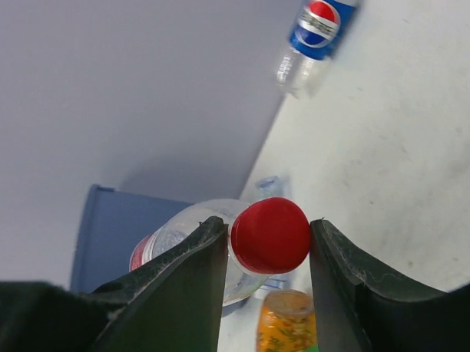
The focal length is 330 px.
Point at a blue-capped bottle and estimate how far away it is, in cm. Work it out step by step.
Position in the image: (324, 17)
Edge pixels: (292, 30), (332, 51)
Apparent span = √((332 − 292)² + (51 − 30)²) = 45 px
True span ≈ 5.6 cm
Depth = focal length × true span ÷ apparent span = 330 × 5.6 ÷ 45 = 41.1 cm
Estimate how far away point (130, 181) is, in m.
0.63
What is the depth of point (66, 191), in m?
0.62
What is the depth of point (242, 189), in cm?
70.4
